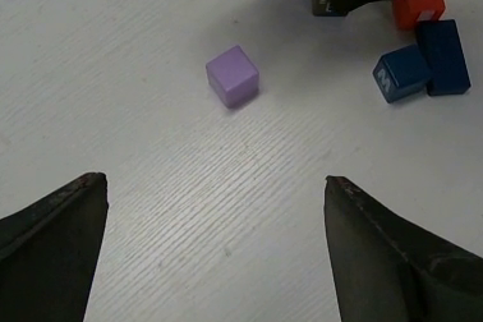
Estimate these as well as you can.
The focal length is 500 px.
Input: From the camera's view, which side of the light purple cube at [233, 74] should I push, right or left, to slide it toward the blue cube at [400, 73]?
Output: left
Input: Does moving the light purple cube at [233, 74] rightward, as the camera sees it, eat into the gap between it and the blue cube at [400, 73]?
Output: yes
